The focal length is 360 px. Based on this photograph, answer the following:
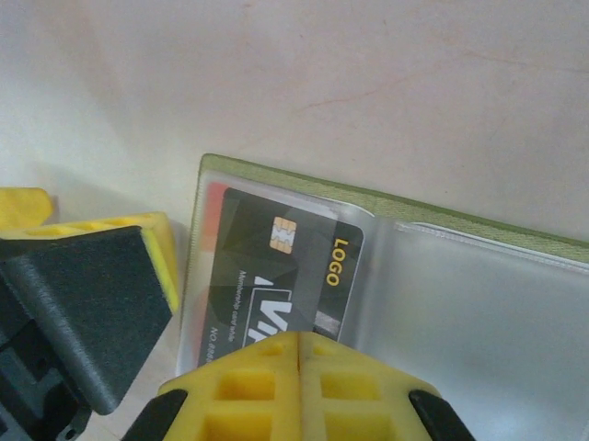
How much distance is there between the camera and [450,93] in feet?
0.34

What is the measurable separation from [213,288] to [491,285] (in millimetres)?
104

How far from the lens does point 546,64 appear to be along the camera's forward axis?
0.09m

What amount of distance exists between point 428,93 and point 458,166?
0.077 feet

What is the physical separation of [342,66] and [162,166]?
0.09 metres

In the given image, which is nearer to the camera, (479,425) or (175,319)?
(479,425)

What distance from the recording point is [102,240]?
101mm

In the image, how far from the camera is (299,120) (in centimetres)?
12.6

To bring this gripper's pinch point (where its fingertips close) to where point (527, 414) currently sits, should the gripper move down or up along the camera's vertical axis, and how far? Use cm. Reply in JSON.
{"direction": "down", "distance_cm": 2.2}

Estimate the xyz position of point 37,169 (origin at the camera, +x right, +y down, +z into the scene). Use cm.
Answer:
(-14.9, -3.0, 20.9)

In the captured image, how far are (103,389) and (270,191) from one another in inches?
3.23

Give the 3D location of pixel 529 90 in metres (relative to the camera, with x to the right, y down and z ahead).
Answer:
(0.062, -0.034, 0.094)

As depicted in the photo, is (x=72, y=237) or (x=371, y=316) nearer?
(x=72, y=237)

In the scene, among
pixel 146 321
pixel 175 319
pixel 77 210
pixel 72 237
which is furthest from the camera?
pixel 77 210

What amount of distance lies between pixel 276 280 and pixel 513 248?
7.9 centimetres

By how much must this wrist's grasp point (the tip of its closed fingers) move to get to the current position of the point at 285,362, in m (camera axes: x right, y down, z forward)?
(-0.003, -0.004, -0.019)

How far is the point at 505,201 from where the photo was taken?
0.10 m

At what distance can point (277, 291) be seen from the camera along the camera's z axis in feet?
0.45

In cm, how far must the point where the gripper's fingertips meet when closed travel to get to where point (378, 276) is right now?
4.0

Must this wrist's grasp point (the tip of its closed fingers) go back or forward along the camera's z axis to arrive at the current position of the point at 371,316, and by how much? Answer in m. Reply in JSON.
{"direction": "forward", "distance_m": 0.028}

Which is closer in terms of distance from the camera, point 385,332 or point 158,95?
point 385,332

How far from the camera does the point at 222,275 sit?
15.0 centimetres

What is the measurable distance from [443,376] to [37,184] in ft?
0.76

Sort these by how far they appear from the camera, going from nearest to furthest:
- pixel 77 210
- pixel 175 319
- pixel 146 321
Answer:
pixel 146 321
pixel 175 319
pixel 77 210

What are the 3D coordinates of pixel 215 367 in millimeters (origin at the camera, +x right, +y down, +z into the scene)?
(-15, 30, 72)

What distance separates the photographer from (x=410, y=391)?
0.06 metres

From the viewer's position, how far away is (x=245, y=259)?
0.469 feet
